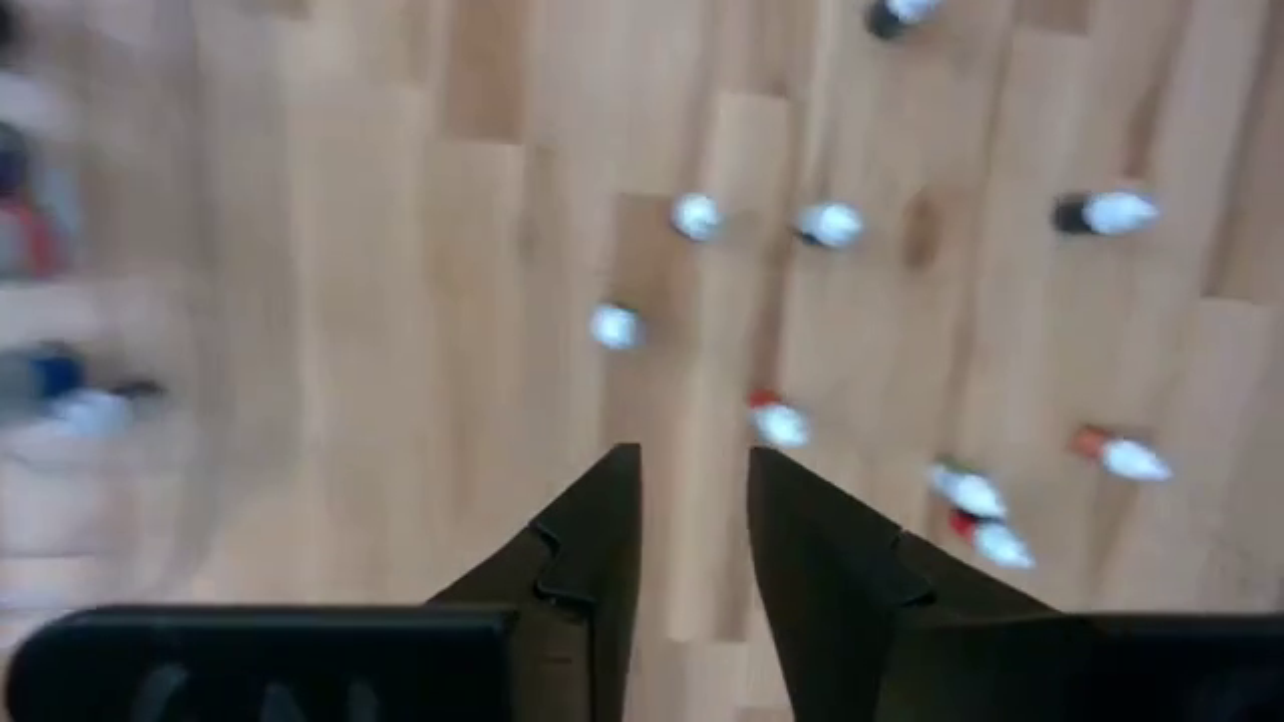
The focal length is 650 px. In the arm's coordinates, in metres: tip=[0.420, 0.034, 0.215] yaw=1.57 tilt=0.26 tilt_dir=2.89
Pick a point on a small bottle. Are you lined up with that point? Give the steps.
Small bottle: pixel (1126, 458)
Spot straight below the gripper: (641, 367)
Offset right in the picture ≈ 0.236 m
Offset up in the picture ≈ -0.045 m
Picture right, in the arm's axes = (cos(yaw), sin(yaw)) = (cos(1.57), sin(1.57)) = (0.001, 1.000)
Picture up, in the arm's axes = (-sin(yaw), cos(yaw)) = (-1.000, 0.001)
Move = offset right · picture right + offset up · picture up = 0.236 · (0.001, 1.000) + (-0.045) · (-1.000, 0.001) = (0.045, 0.236) m
Goal = tip + move = (0.420, 0.034) + (0.045, 0.236) = (0.465, 0.270) m
Length of the move = √(0.045² + 0.236²) = 0.240 m
Lined up (within 0.02 m)? 0.240 ≥ 0.02, so no
